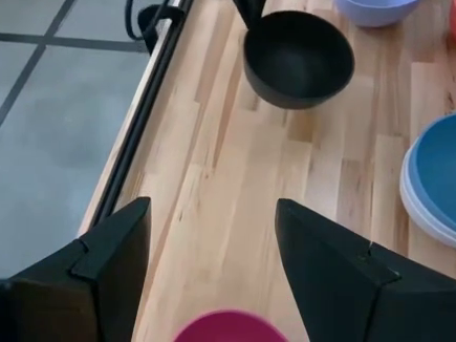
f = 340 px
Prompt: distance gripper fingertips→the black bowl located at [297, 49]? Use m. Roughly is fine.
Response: 0.44 meters

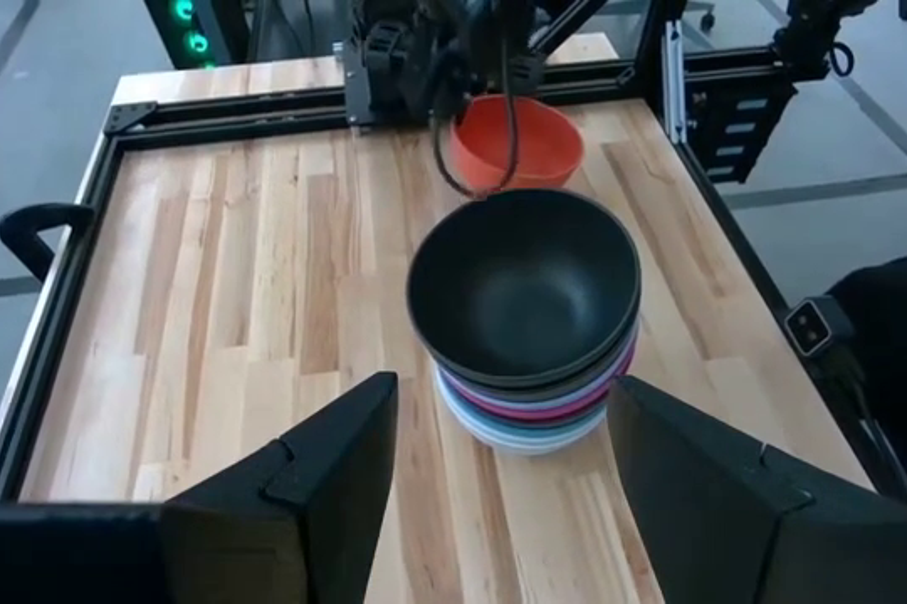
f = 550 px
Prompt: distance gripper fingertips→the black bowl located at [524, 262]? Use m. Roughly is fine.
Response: 0.30 meters

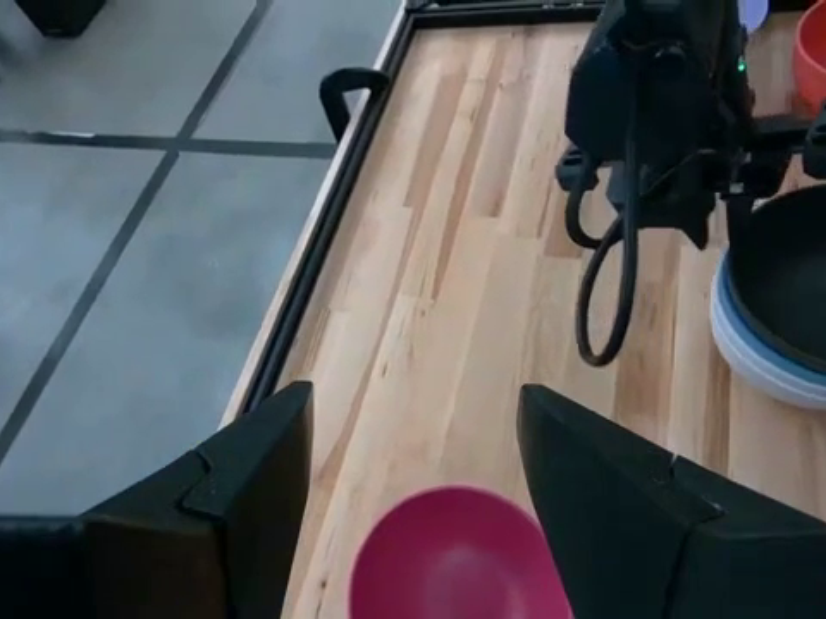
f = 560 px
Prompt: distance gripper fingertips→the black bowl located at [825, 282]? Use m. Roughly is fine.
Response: 0.44 meters

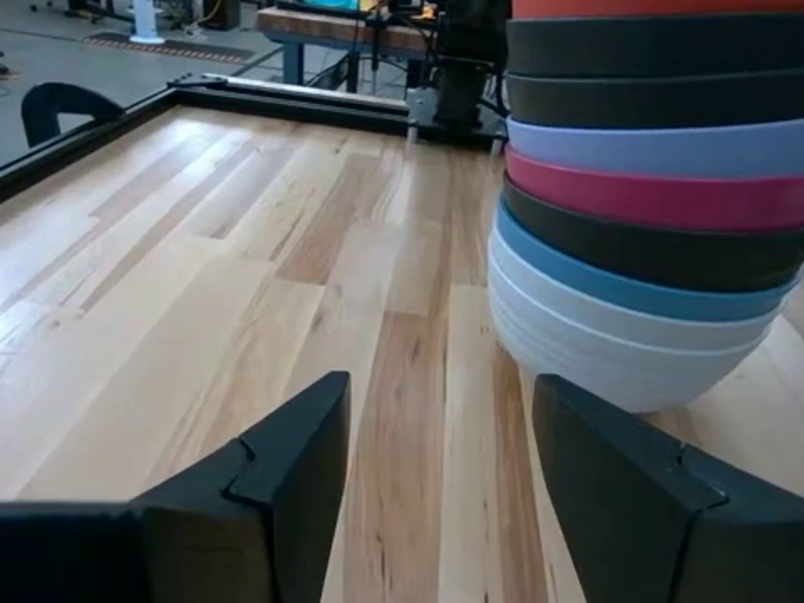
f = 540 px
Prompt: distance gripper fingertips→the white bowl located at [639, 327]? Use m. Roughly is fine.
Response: 0.14 meters

